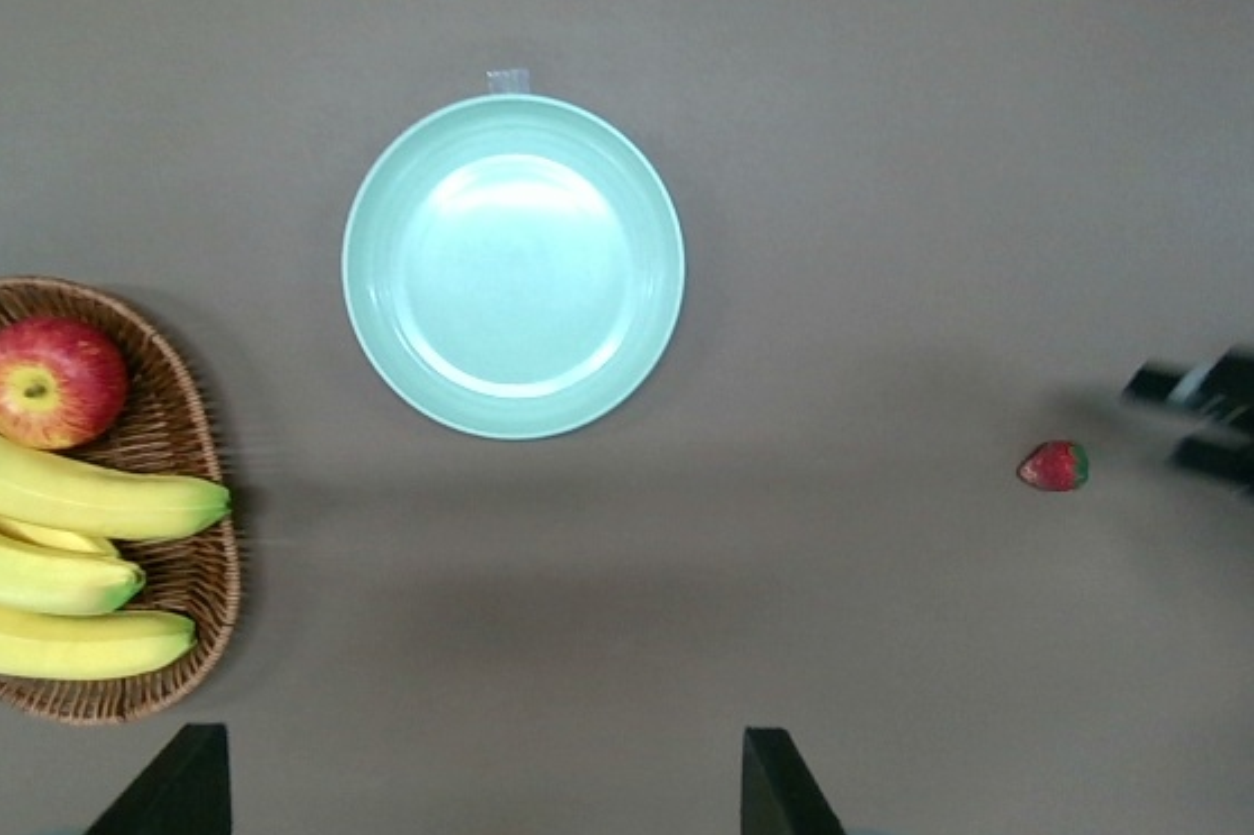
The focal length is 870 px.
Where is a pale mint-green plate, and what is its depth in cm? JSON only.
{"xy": [514, 254], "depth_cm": 51.9}
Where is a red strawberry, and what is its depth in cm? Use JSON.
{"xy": [1057, 468], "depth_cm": 52.1}
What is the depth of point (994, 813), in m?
0.573
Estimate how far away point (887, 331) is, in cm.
52.8
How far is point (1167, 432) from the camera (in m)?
0.534
